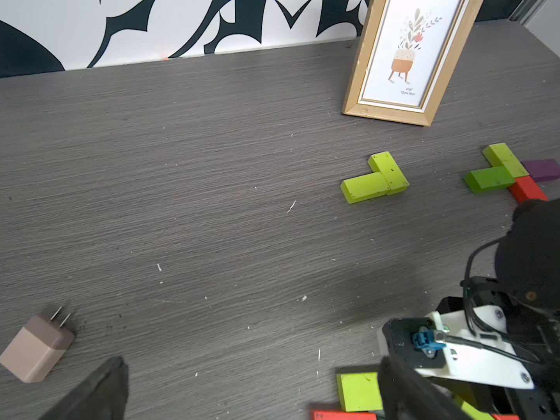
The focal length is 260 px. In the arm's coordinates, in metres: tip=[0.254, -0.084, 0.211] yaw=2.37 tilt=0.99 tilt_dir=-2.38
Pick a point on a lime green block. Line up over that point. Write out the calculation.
Lime green block: at (360, 397)
Spot straight below the gripper: (240, 379)
Error right in the picture ≈ 0.114 m
Error up in the picture ≈ -0.014 m
Picture right, in the arm's axes = (cos(yaw), sin(yaw)) = (cos(2.37), sin(2.37)) = (-0.717, 0.697)
Picture up, in the arm's axes = (-sin(yaw), cos(yaw)) = (-0.697, -0.717)
Move = error right * picture right + error up * picture up = 0.114 * (-0.717, 0.697) + (-0.014) * (-0.697, -0.717) = (-0.072, 0.089) m
Goal = tip + move = (0.254, -0.084) + (-0.072, 0.089) = (0.182, 0.005) m
Length of the move = sqrt((-0.072)^2 + 0.089^2) = 0.114 m
Lined up to begin with (within 0.02 m)? 0.114 >= 0.02, so no
